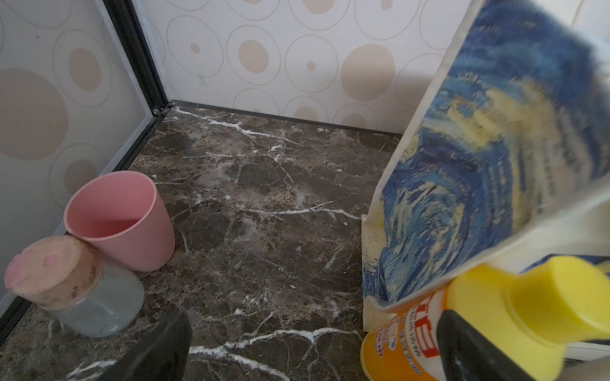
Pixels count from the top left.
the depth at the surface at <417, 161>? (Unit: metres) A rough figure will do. 0.22 m
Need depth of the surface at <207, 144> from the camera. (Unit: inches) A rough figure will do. 18 in
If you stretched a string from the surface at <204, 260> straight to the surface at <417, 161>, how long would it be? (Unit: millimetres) 283 mm
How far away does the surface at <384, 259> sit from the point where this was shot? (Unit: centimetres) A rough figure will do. 28 cm
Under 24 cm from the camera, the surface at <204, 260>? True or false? False
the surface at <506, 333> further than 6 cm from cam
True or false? True
